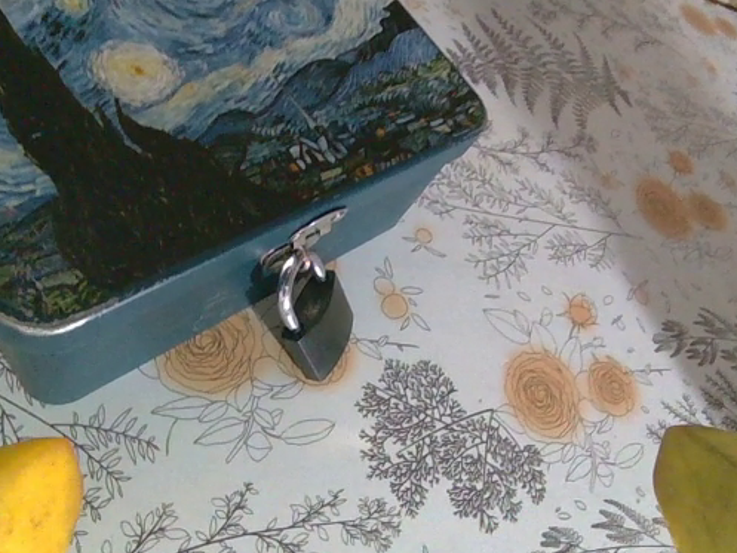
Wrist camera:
relative depth point column 527, row 487 wrt the padlock located at column 310, row 318 = 3.7 centimeters
more remote of point column 48, row 236 and the blue night-sky tin located at column 157, row 101 = the blue night-sky tin located at column 157, row 101
distance from the blue night-sky tin located at column 157, row 101 to the padlock located at column 310, row 318 = 8.6 centimeters
